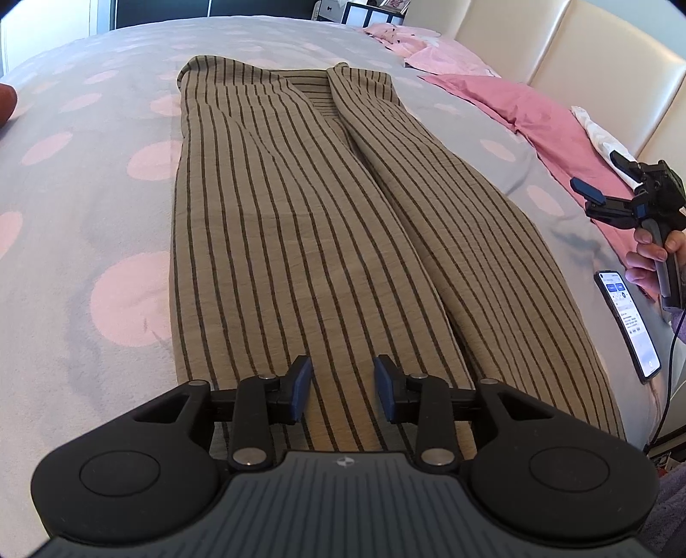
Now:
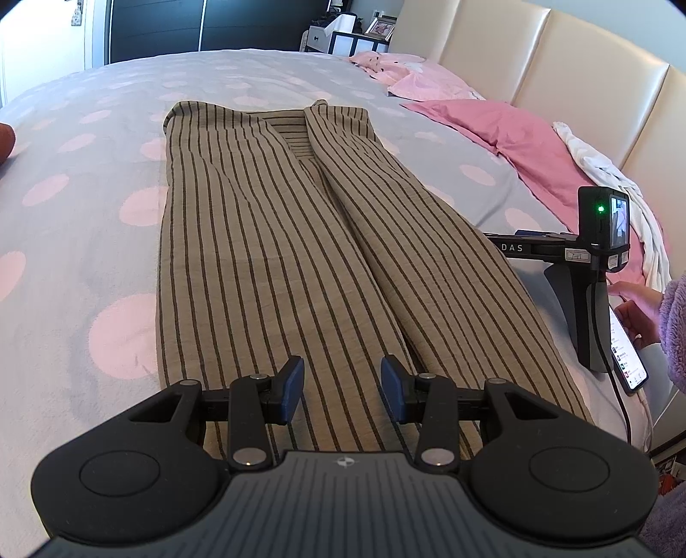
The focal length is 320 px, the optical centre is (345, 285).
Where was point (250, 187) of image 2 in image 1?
[273, 142]
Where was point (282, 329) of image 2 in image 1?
[312, 292]
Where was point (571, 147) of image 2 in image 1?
[590, 132]
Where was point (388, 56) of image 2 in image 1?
[403, 28]
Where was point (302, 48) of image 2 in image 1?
[315, 18]
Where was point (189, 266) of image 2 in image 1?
[208, 220]
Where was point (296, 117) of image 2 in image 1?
[318, 77]
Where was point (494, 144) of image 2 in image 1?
[512, 122]
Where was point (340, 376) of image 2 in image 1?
[380, 344]
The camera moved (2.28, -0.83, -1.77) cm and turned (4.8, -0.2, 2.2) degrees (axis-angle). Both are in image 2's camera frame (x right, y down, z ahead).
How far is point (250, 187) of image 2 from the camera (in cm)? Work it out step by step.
In image 1: (273, 142)
Lens distortion: too large to triangulate
Depth by eye ≈ 27.6 cm
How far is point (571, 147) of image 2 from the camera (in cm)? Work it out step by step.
In image 1: (590, 132)
Lens distortion: too large to triangulate
Depth by eye ≈ 52.2 cm
